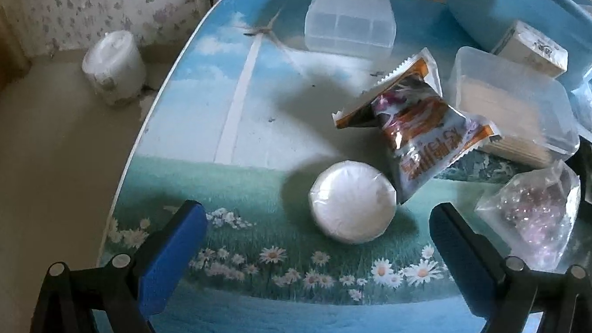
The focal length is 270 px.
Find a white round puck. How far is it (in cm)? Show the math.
Position in the image: (353, 201)
Endpoints: (313, 182), (390, 222)
Size in the image = sqrt((390 - 313)^2 + (222 - 182)^2) = 87 px
True size: about 3.8 cm
Depth = focal length * true size / size in the image = 270 * 3.8 / 87 = 11.8 cm
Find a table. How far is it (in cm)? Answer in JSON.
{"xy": [209, 114], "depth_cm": 14.9}
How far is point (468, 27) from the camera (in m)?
0.203
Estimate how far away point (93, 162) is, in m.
0.688
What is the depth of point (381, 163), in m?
0.135
